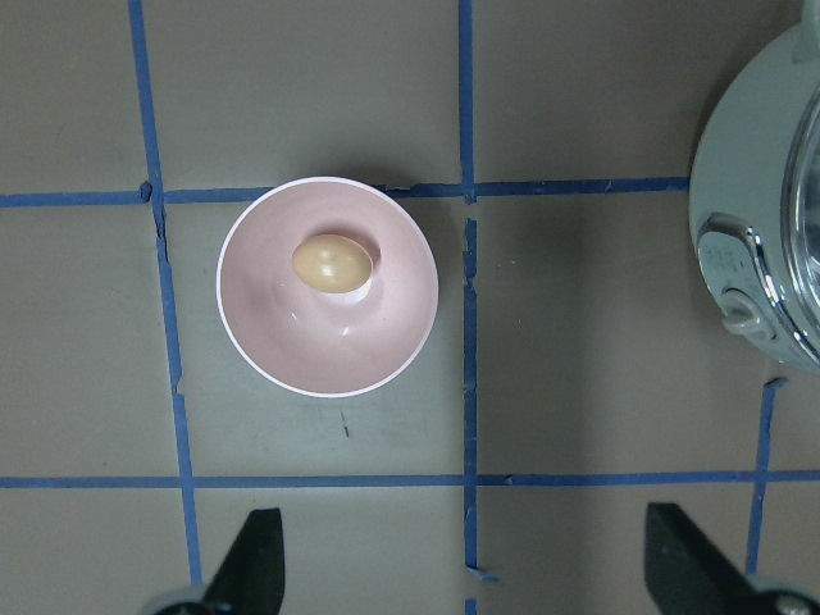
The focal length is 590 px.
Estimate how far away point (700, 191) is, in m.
0.394
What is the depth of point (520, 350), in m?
0.450
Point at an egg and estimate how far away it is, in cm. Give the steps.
Location: (331, 263)
Opposite edges: (292, 263), (372, 263)
Size in the image = 372 - 292 = 80 px
Physical size ≈ 5.6 cm
Distance = focal length × physical size / size in the image = 590 × 5.6 / 80 = 41.3 cm
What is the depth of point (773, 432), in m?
0.455
